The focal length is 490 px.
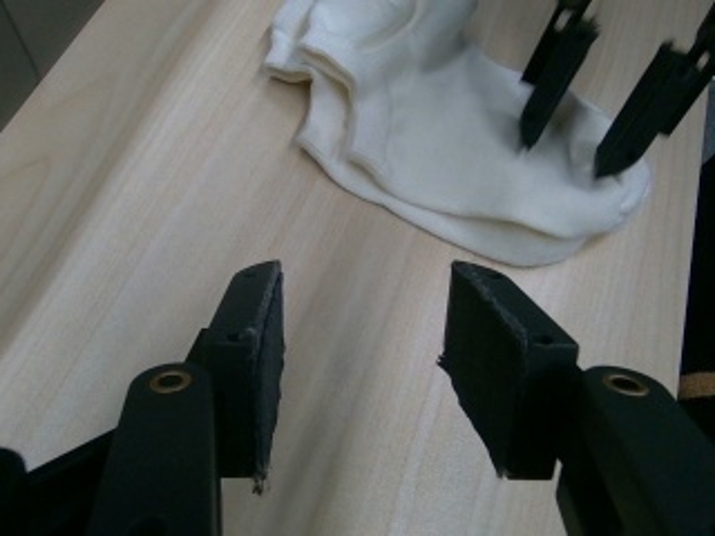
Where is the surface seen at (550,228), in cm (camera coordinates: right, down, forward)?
(7.1, -1.4, 18.4)

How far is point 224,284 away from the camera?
16.0cm

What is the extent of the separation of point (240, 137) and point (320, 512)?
0.433 ft

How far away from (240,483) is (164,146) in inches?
4.68

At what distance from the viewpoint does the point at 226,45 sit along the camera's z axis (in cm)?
19.5

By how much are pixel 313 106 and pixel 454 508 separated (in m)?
0.148

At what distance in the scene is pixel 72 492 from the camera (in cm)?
5.8

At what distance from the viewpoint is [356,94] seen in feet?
0.611

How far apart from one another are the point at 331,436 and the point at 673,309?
0.455 feet

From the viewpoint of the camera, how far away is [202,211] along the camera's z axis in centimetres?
16.7

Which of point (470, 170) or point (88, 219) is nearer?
point (88, 219)

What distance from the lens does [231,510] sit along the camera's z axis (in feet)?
0.449

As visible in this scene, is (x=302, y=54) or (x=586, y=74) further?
(x=586, y=74)

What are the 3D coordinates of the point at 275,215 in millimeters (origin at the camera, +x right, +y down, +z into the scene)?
(-29, -19, 172)

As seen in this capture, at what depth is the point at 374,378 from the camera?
0.159m

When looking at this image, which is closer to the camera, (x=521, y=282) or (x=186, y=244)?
(x=186, y=244)

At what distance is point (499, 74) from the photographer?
0.703 ft
